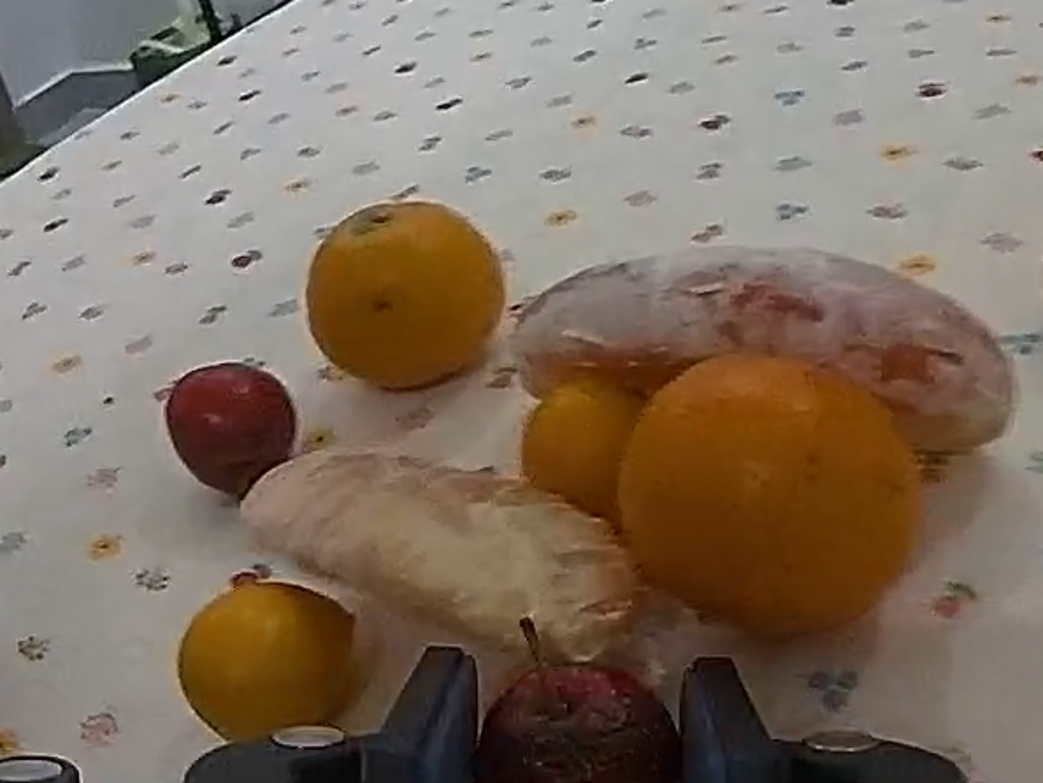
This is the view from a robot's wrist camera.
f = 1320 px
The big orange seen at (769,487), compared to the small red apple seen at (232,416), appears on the right side in the image.
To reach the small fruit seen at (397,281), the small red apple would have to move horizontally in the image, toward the right.
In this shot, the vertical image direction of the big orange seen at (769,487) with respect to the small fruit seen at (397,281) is down.
